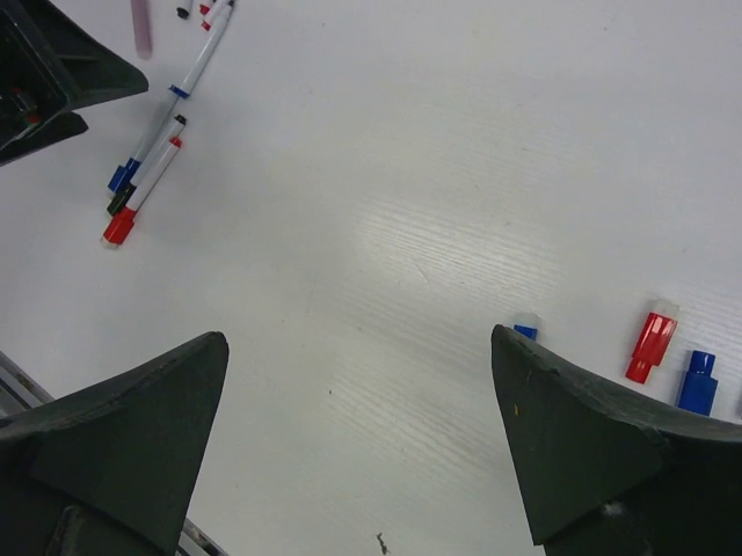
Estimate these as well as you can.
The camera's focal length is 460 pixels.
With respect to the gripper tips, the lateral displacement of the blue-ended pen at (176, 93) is 15.7 centimeters to the left.
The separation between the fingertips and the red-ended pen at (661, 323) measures 15.0 centimeters.
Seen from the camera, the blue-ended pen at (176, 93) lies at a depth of 37.8 centimeters.
